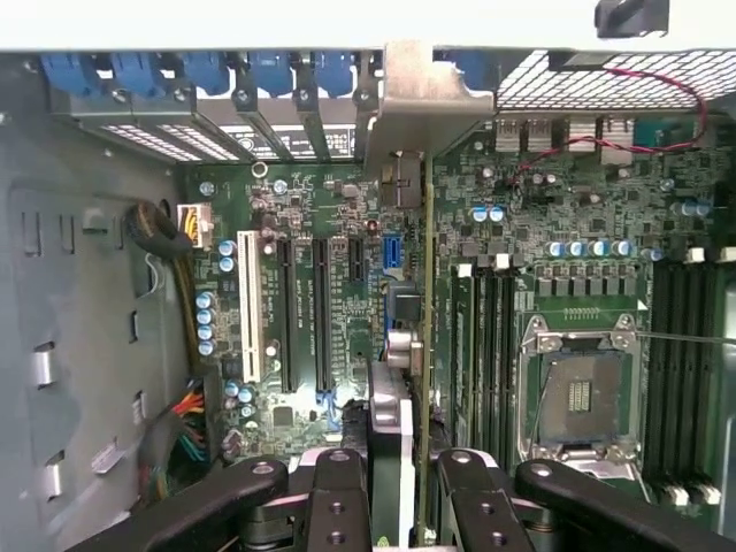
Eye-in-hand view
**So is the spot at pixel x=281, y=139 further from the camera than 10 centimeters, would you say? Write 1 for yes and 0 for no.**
1

